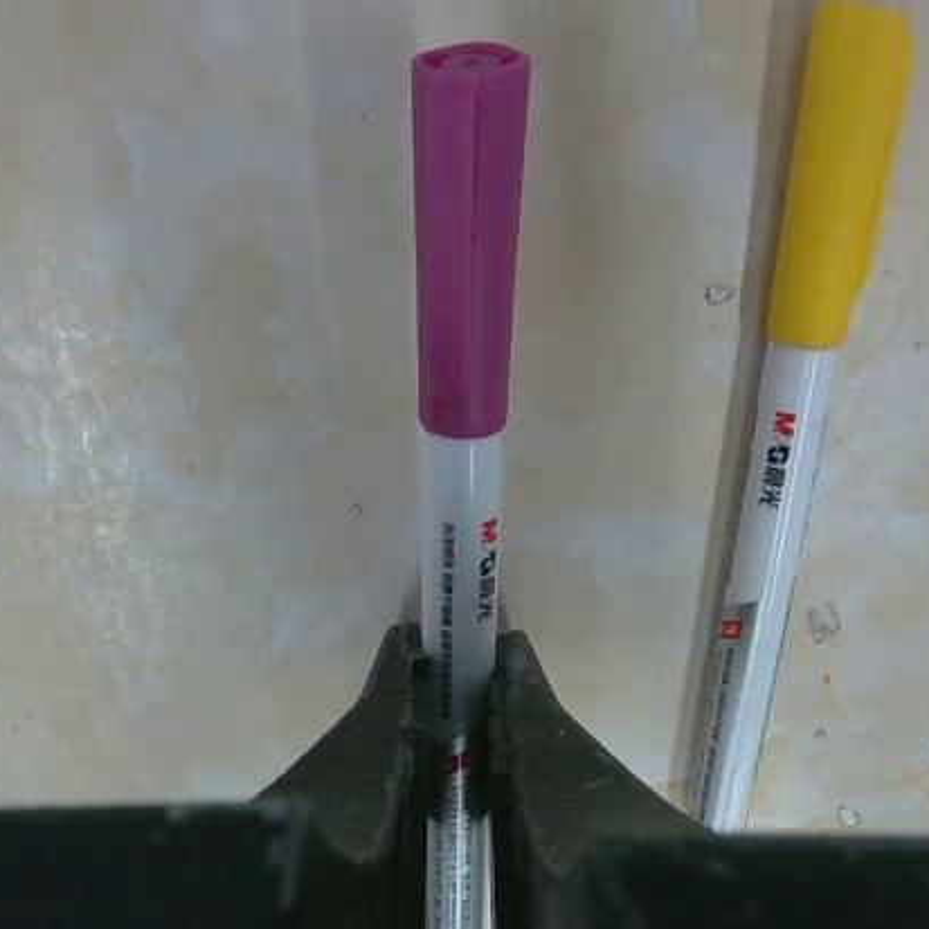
- Does nudging the purple cap @ (468, 88) on its right side, as the camera sees it, move it farther or closer, relative to the yellow cap @ (860, 55)?
- Farther.
- Which thirds line could the yellow cap @ (860, 55) reach without crossing the centre of the frame: left or right?
- Right.
